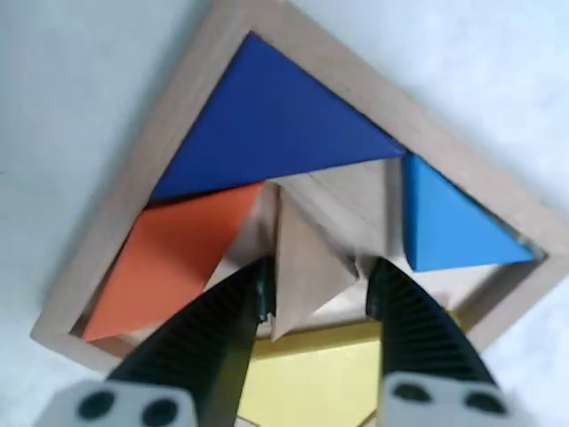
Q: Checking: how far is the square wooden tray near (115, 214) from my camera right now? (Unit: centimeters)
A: Close to 11.3 cm.
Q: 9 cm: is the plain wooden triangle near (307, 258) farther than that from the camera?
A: Yes
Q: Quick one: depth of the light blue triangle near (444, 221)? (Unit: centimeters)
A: 11.3 cm or so.
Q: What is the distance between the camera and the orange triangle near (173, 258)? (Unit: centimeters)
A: Around 11.7 cm.
